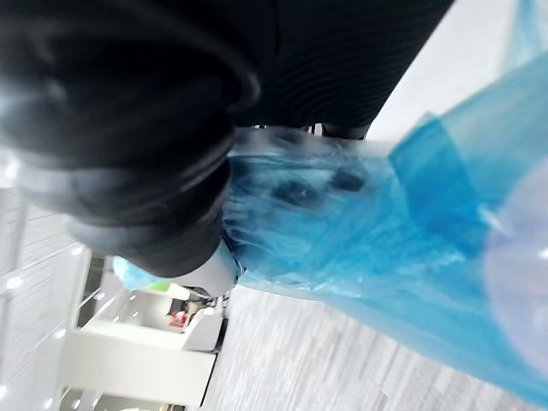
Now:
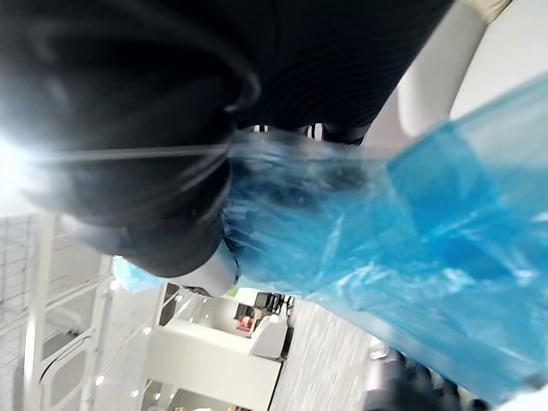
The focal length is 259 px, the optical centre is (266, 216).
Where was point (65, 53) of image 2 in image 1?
on the gripper
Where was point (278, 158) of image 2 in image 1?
moved
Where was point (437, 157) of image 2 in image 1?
moved
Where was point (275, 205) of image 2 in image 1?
moved
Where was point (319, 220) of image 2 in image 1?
moved
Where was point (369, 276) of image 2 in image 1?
moved
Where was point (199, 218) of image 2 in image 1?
on the gripper
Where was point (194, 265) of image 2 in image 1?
on the gripper
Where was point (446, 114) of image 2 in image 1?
hidden
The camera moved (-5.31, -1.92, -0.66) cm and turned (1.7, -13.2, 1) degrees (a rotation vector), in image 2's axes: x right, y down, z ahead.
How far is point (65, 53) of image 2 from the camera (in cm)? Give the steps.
Same point in image 1: it moves with the camera, so can't triangulate
Depth: about 3.7 cm
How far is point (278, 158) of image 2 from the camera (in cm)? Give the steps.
Same point in image 1: it moved, so can't triangulate
Depth: about 9.2 cm
